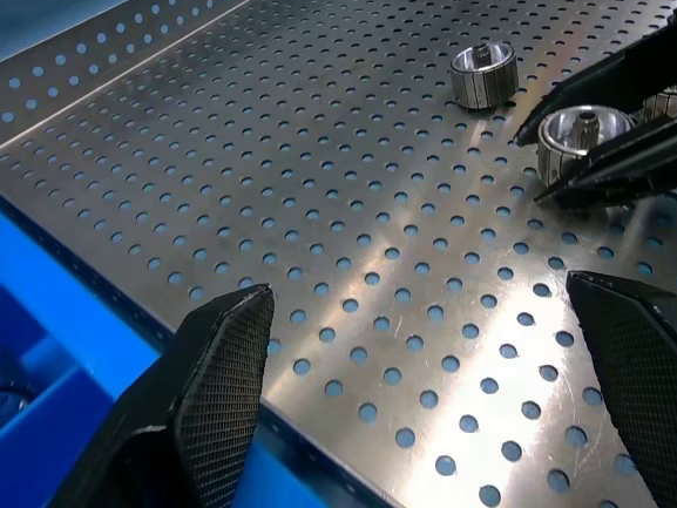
the loose roller at pixel (485, 70) width (real) = 3.6 cm
the held roller at pixel (583, 134) → the loose roller at pixel (485, 70) length = 8.1 cm
greater camera distance (the loose roller at pixel (485, 70), the held roller at pixel (583, 134)) = the loose roller
